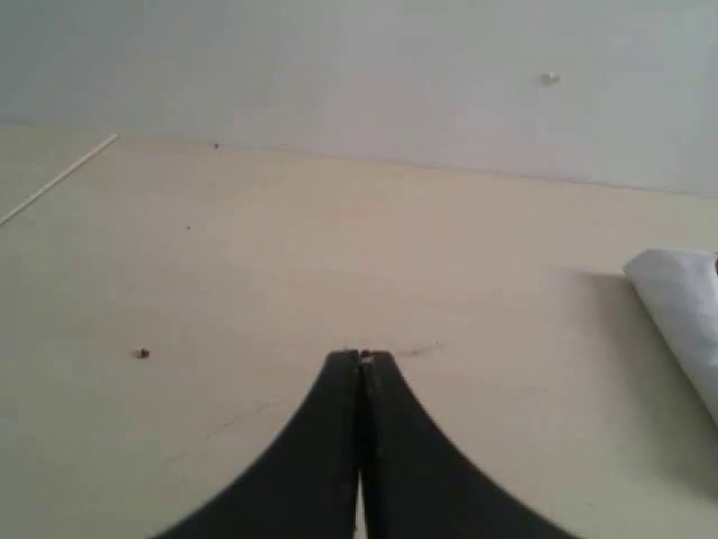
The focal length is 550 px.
If I'm looking through this camera, how far away is the spot at pixel [259, 277]?
=> It's 46.1 cm away.
What distance separates the spot at pixel [268, 34] from the camera?
=> Its depth is about 61.0 cm.
What distance separates the spot at pixel [310, 172] from the camera?
=> I'd estimate 64.7 cm.
quick q: the spot at pixel [136, 259] farther from cam than the spot at pixel [581, 209]? Answer yes or no.
=> No
